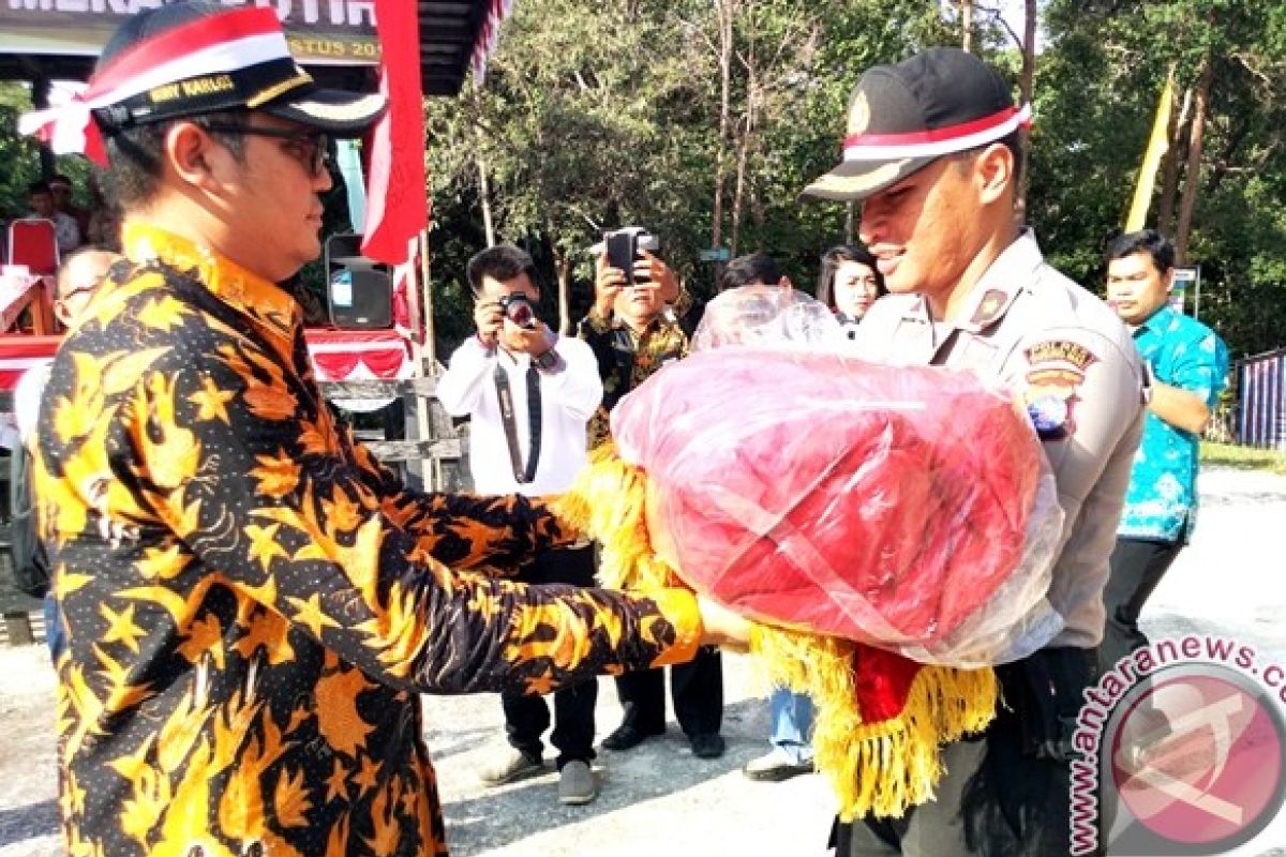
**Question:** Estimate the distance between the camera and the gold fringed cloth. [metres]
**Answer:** 1.88 meters

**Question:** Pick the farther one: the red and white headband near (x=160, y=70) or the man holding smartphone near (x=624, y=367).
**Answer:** The man holding smartphone

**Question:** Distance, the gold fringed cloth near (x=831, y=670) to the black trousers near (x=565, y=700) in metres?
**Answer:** 2.38 meters

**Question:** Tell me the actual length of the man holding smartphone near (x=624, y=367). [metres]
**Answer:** 1.45 meters

